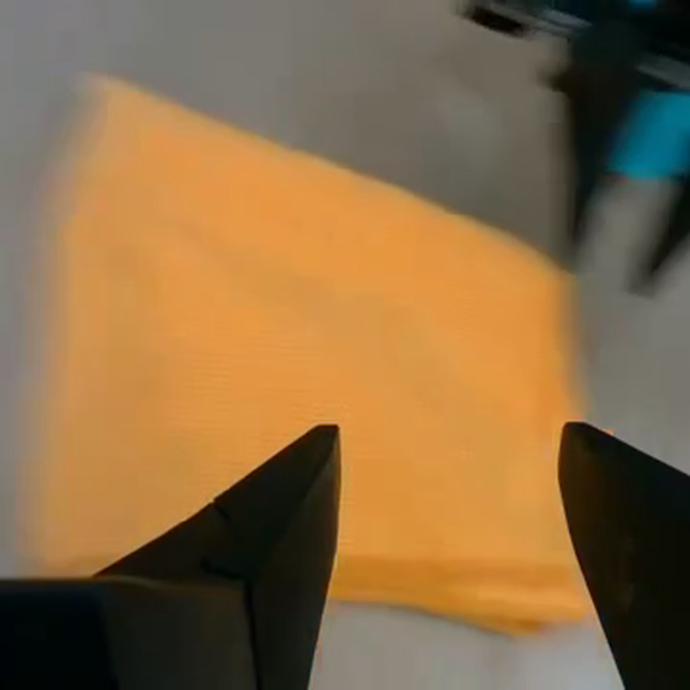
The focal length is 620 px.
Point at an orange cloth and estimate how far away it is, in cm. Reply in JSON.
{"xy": [282, 299], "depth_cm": 19.7}
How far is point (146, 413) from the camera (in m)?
0.173
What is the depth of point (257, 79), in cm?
25.0
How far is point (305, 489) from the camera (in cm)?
7.9
